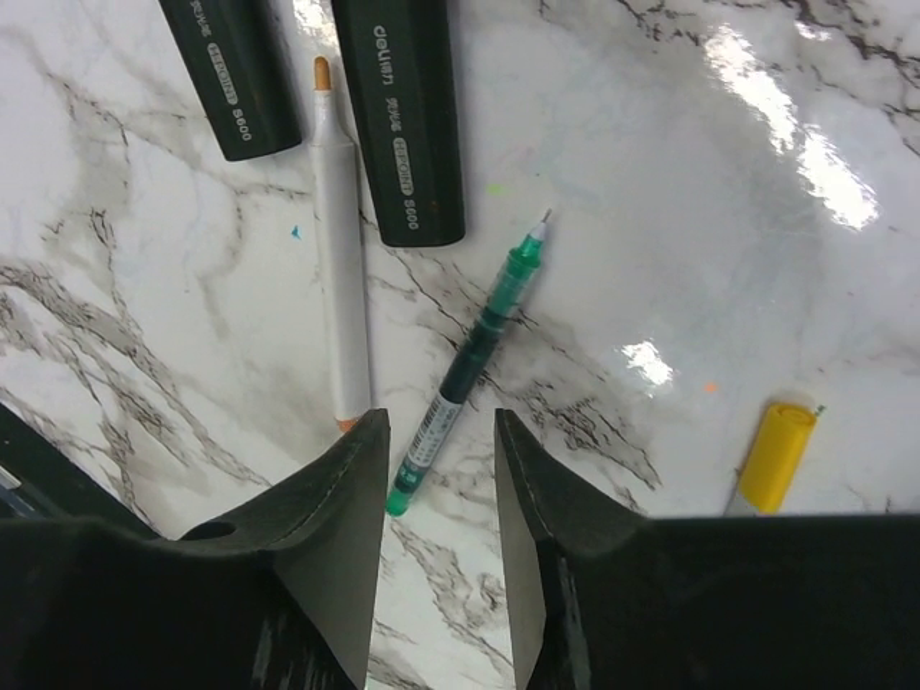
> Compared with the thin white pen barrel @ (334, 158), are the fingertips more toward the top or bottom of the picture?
bottom
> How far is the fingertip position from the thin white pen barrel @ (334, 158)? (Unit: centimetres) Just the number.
8
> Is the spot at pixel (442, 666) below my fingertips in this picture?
yes
